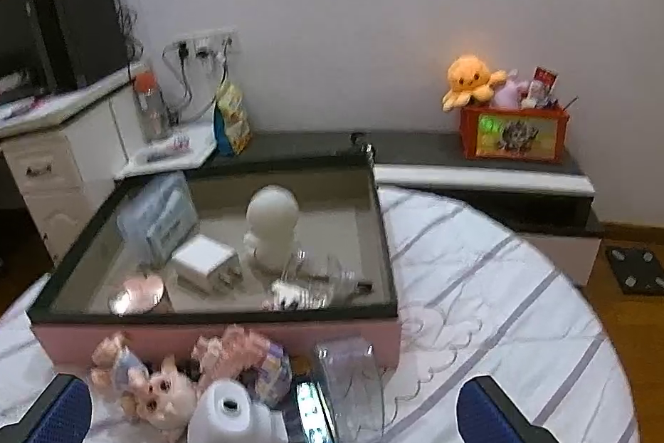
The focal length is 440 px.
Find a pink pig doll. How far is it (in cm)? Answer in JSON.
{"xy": [145, 384], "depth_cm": 25.6}
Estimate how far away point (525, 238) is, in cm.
108.8
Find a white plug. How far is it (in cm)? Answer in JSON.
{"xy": [206, 263], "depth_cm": 37.4}
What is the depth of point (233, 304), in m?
0.362
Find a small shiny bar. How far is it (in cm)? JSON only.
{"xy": [316, 426], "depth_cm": 24.5}
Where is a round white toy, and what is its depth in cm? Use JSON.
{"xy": [270, 223], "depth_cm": 35.9}
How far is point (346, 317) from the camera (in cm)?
26.7
